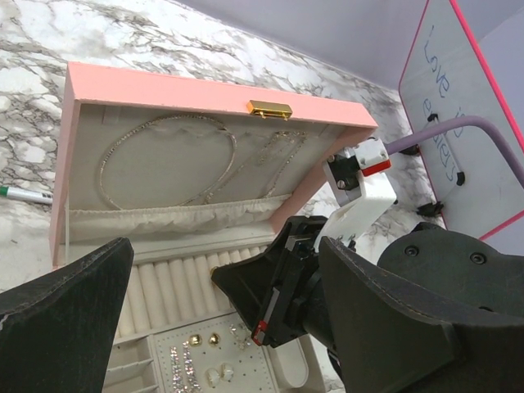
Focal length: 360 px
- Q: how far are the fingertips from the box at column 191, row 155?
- 123 mm
